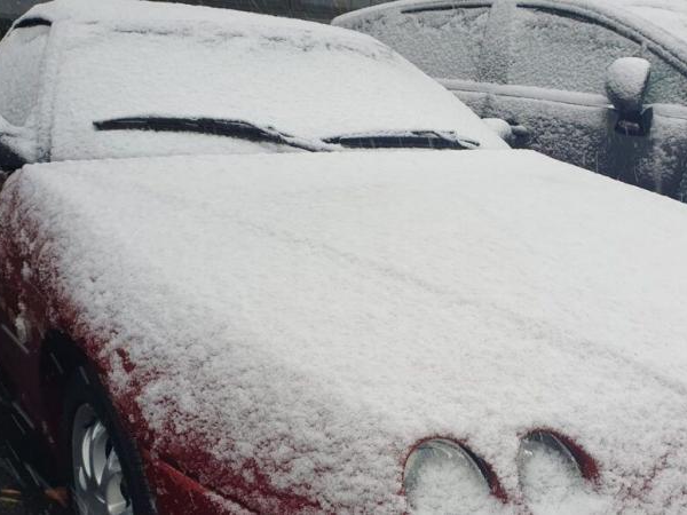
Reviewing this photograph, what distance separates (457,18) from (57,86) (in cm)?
352

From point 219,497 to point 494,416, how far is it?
0.48m

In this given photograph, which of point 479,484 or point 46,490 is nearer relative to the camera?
point 479,484

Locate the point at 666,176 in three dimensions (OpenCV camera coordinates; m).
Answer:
(1.82, -0.45, 3.87)

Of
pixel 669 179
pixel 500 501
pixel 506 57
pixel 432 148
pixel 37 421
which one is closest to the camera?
pixel 500 501

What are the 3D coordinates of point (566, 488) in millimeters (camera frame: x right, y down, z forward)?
(360, 373, 1117)

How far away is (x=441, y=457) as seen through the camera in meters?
1.11

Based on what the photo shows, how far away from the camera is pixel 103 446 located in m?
1.60

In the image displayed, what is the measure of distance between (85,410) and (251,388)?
618 millimetres

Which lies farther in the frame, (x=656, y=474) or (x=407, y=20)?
(x=407, y=20)

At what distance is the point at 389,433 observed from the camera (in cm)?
108

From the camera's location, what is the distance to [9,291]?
1930 mm

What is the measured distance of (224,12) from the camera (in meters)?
2.93

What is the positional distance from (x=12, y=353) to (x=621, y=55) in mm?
3685

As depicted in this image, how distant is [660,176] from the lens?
3890 millimetres

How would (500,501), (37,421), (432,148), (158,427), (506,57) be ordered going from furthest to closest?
1. (506,57)
2. (432,148)
3. (37,421)
4. (158,427)
5. (500,501)

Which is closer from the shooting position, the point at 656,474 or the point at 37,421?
the point at 656,474

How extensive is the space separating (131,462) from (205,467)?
0.79 ft

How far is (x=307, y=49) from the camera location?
9.25 feet

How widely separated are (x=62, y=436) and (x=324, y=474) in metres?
0.98

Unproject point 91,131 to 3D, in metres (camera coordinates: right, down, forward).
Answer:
(-0.77, -0.39, 2.16)

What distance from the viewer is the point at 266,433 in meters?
1.15

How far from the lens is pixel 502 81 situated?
15.4ft
